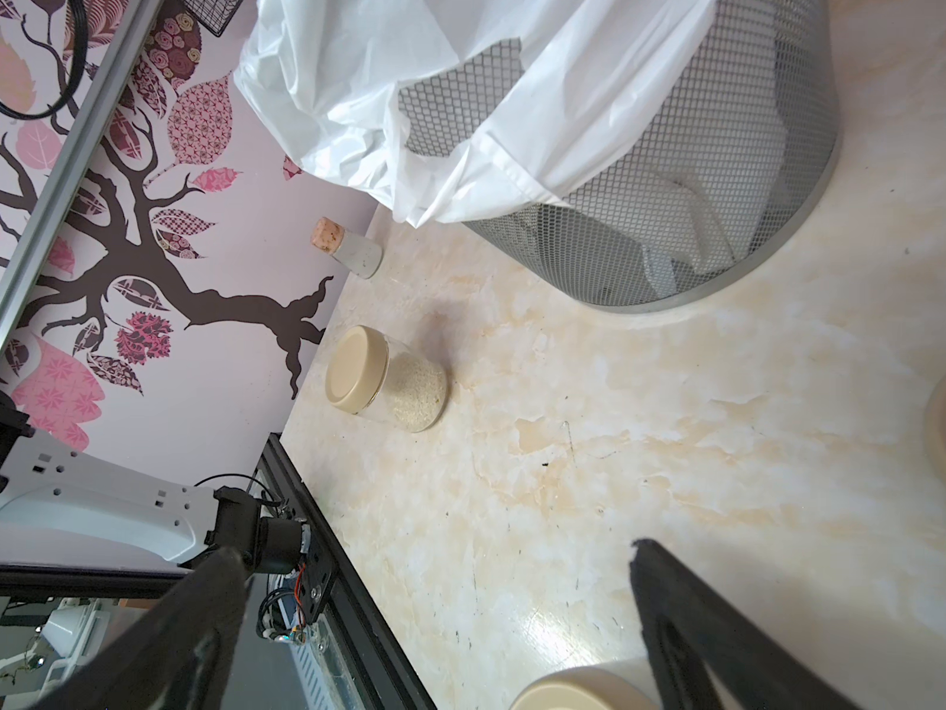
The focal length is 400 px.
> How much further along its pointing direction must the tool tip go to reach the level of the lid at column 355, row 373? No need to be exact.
Around 27 centimeters forward.
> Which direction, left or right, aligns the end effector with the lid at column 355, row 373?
From what I can see, left.
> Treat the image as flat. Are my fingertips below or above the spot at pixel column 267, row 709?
In the image, the fingertips are above the spot at pixel column 267, row 709.
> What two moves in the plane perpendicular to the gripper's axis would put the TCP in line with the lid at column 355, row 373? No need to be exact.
The gripper should go 8 centimeters left and 11 centimeters down.
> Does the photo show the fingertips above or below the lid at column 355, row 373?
The fingertips appear below the lid at column 355, row 373 in the photo.
